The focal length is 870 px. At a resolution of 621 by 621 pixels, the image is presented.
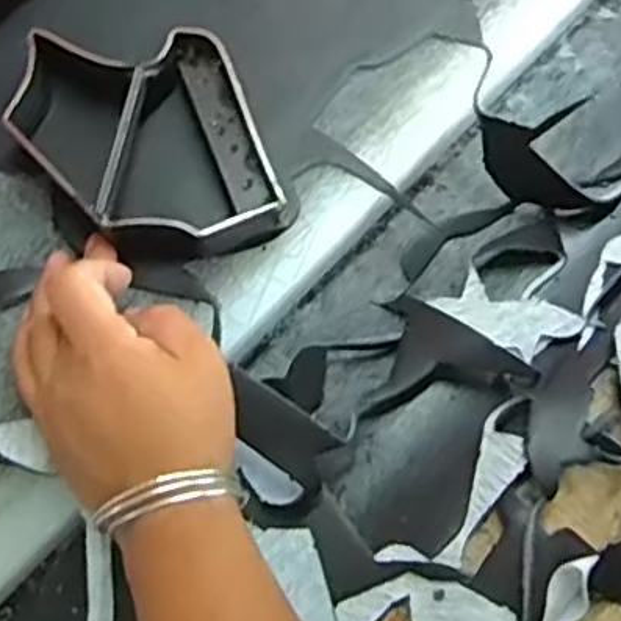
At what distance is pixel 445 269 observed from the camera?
18.44 inches

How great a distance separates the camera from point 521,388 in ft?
1.41

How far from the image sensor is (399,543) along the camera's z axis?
41.8cm

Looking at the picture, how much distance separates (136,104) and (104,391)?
0.497 ft

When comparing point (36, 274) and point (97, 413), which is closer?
point (97, 413)

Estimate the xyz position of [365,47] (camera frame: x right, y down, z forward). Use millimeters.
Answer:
(29, -141, 470)

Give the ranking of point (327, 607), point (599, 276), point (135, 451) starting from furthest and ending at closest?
point (599, 276) → point (327, 607) → point (135, 451)

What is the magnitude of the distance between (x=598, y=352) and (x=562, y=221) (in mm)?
82

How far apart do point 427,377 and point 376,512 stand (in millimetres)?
72

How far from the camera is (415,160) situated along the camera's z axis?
1.490 feet

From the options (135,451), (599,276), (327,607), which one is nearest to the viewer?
(135,451)

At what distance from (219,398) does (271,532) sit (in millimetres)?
85

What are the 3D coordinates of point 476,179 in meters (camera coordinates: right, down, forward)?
(0.092, -0.073, 0.489)

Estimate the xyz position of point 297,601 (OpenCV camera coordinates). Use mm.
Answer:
(-6, 137, 406)

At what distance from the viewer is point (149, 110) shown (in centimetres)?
43.9

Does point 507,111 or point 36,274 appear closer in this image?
point 36,274

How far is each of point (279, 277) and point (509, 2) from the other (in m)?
0.20

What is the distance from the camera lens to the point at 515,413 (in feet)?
1.40

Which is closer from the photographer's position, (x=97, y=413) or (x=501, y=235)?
(x=97, y=413)

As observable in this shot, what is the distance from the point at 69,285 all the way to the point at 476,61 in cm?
24.6

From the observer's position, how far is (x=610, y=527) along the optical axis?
41.5 cm

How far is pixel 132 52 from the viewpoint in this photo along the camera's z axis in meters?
0.46

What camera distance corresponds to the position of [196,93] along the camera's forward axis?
1.444 feet
